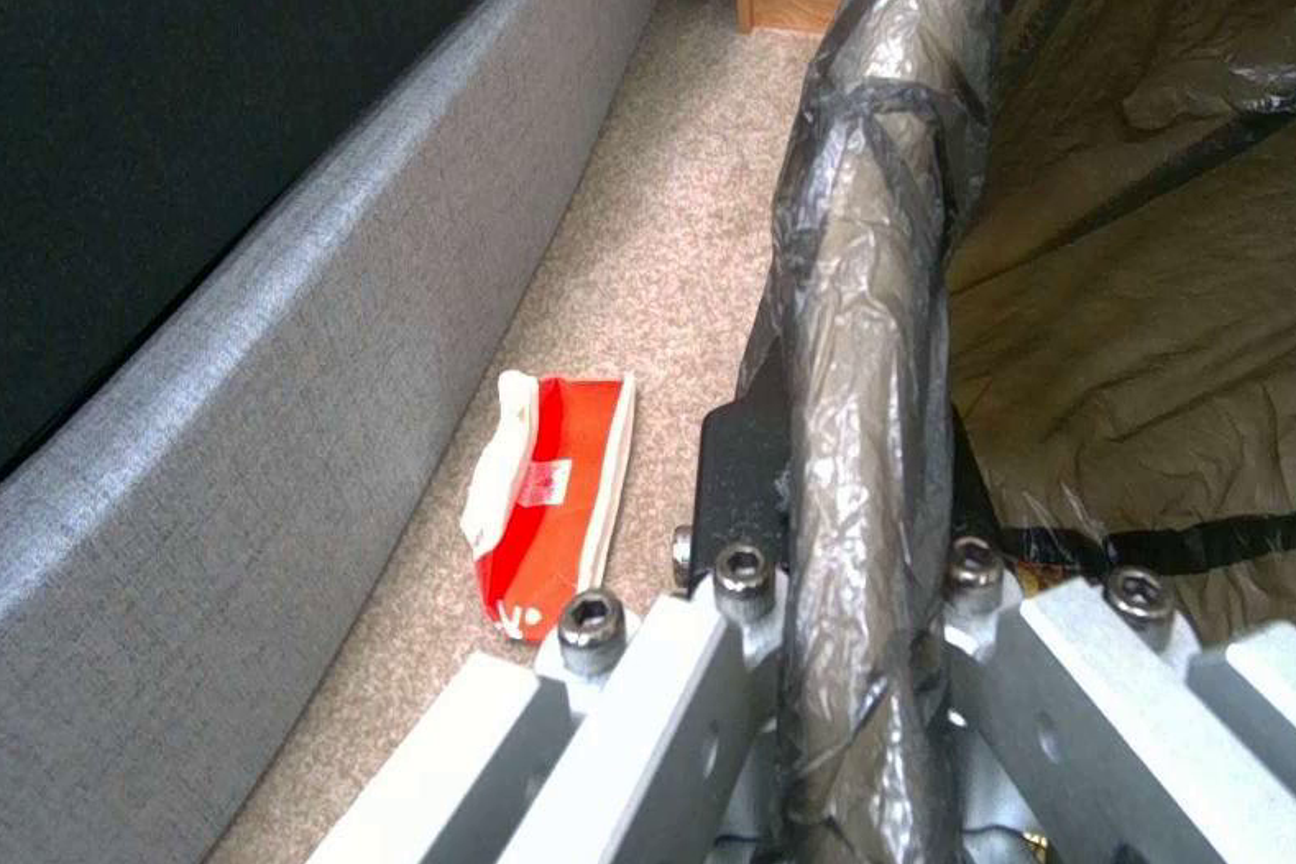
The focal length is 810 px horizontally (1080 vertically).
How far should the jaws open to grab the red packet located at (539, 514)?
A: 48.1 cm
B: 10.1 cm
C: 4.6 cm
D: 22.0 cm
B

What distance is the red packet located at (539, 514) from the camera at?
A: 54.3 cm
B: 101.7 cm
A

